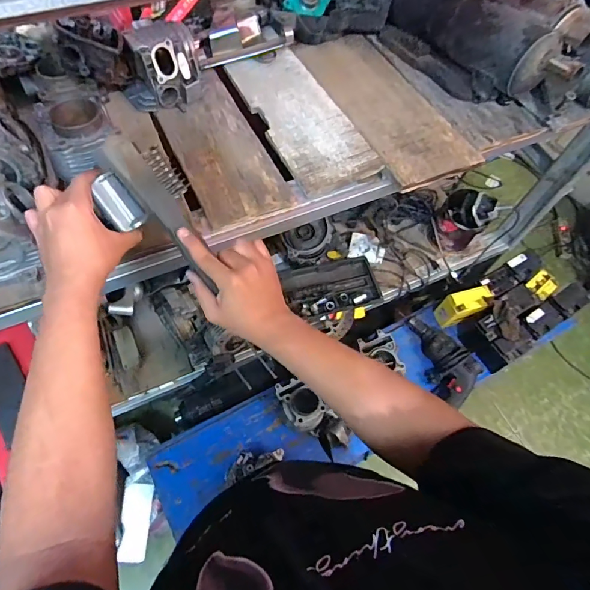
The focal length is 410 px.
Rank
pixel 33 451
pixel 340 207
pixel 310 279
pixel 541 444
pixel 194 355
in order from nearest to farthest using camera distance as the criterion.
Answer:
pixel 33 451, pixel 340 207, pixel 194 355, pixel 310 279, pixel 541 444

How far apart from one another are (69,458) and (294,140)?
0.581 metres

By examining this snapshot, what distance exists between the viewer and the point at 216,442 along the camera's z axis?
1.027 metres

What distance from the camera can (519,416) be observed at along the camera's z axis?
5.167ft

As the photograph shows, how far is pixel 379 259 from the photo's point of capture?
1.234m

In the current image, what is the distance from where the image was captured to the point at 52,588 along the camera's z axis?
0.295 metres

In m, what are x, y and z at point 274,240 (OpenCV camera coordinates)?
(-0.062, -0.160, 1.203)

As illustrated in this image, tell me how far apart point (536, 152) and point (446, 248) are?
1.186 feet

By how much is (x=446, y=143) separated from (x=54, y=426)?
2.352 feet

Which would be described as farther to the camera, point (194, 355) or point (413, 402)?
point (194, 355)

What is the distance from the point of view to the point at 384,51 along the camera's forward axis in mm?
862

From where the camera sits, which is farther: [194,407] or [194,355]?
[194,407]

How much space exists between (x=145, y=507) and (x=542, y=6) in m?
1.514

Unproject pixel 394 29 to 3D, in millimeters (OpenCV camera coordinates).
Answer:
(205, -550, 842)

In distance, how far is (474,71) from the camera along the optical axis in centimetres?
76.0

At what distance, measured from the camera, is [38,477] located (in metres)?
0.340

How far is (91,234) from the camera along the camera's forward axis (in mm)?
441

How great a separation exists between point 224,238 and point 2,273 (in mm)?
296

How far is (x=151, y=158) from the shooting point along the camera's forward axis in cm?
52.4

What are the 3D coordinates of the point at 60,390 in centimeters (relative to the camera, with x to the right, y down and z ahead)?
(-21.4, 8.6, 37.1)

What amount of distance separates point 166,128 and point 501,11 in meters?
0.609

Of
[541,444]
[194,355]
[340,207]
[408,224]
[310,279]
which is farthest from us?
[541,444]

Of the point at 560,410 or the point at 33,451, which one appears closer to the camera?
the point at 33,451
